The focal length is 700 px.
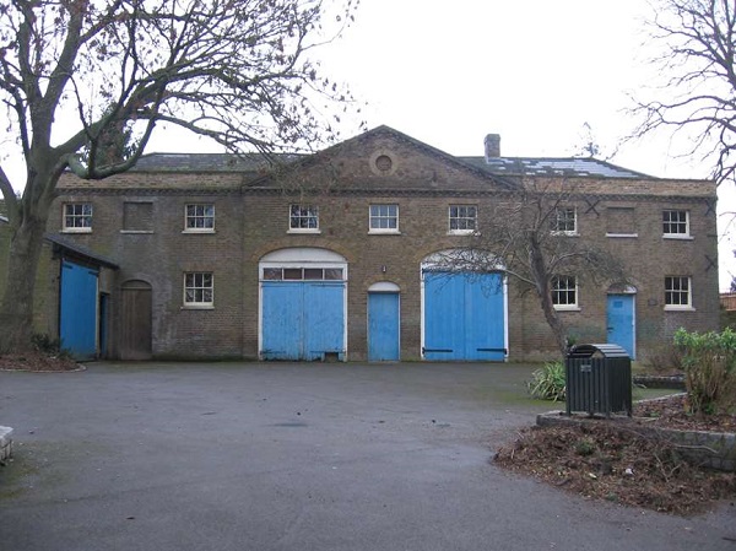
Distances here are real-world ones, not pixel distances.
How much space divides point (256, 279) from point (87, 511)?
20060 millimetres

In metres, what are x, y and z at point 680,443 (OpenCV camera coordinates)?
(2.98, 1.61, 6.66)

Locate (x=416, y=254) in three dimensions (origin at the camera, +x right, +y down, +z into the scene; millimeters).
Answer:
(1759, -757, 25297)

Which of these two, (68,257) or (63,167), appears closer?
(63,167)

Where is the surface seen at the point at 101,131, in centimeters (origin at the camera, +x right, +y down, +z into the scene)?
(-605, -325, 1580)

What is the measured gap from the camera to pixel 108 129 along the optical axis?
16.4m

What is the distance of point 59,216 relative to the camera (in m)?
25.4

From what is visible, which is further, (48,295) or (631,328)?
(631,328)

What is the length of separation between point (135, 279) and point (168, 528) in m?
21.7

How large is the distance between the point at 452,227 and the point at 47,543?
2202 cm

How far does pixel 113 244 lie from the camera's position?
25281 millimetres

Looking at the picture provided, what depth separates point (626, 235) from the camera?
1031 inches

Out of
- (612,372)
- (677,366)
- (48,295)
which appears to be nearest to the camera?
(612,372)

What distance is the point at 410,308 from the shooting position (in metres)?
25.1

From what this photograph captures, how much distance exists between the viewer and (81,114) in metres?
14.1

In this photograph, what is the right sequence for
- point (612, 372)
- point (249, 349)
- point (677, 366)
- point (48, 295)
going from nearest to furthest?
point (612, 372) → point (677, 366) → point (48, 295) → point (249, 349)

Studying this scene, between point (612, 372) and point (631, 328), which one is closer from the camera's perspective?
point (612, 372)

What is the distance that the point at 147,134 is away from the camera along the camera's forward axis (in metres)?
16.0

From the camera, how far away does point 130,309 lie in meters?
25.4

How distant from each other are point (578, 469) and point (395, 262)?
62.0 ft

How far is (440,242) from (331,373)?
8333mm

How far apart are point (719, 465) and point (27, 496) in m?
6.06

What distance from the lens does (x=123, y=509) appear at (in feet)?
17.3
